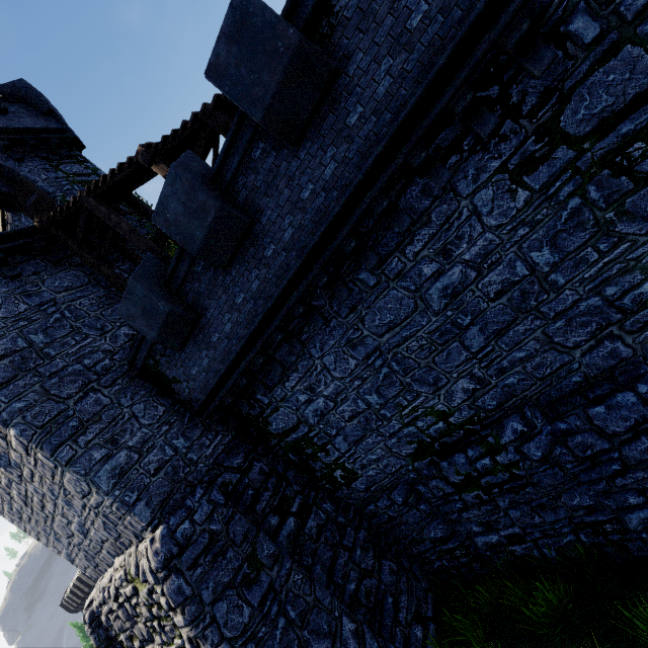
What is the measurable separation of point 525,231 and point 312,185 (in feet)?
13.4

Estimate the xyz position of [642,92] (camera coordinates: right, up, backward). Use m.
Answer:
(4.75, 3.45, -4.83)

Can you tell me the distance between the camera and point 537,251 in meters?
6.11

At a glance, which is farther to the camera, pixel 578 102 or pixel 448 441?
pixel 448 441

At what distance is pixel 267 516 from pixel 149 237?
1203cm

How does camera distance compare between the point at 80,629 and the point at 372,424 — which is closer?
the point at 372,424

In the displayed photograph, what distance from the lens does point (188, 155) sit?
7.02 metres

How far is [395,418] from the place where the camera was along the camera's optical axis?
8.74 meters

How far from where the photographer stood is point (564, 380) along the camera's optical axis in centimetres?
704

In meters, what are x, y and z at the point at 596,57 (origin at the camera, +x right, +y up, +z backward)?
(4.04, 3.95, -4.80)

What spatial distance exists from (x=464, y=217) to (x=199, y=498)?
9.10 meters

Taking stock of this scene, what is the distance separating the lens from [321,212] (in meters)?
6.38

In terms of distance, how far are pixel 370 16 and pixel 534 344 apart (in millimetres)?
6639

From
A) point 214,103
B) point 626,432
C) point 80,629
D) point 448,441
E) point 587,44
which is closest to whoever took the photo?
point 587,44

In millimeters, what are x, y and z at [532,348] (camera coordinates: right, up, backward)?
(4450, -531, -6930)

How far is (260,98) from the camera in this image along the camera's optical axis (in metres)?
5.33

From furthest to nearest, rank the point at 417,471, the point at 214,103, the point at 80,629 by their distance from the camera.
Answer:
the point at 80,629
the point at 417,471
the point at 214,103

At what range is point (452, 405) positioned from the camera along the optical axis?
8.08m

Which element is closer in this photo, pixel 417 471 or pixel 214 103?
pixel 214 103

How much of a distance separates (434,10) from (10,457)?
13.8 metres

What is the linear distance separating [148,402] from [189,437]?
1.64 m

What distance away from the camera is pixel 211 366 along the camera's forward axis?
29.7ft

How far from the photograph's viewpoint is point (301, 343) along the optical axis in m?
8.34
